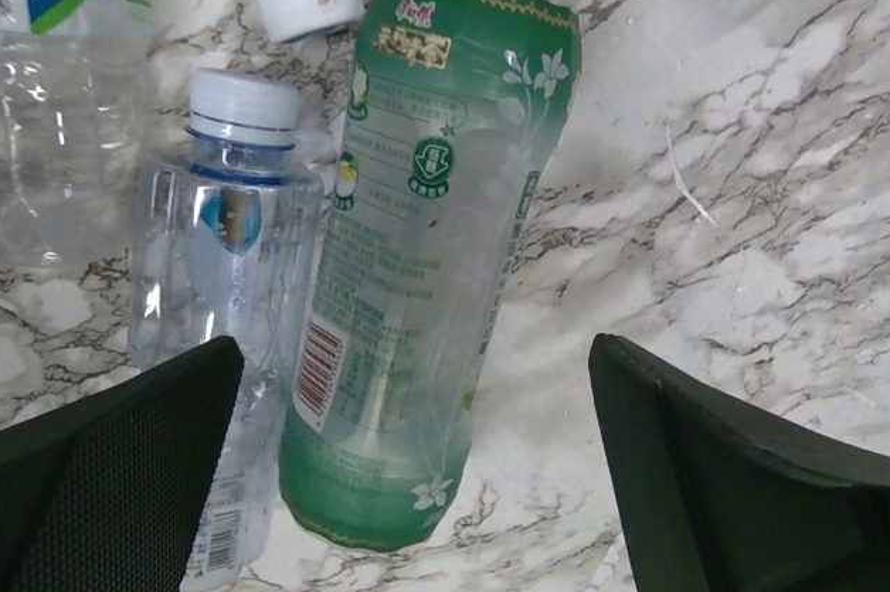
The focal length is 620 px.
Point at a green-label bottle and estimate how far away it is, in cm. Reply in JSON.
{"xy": [469, 40], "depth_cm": 14.8}
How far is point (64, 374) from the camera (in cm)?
25.5
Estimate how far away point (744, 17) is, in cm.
20.2
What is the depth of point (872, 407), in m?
0.241
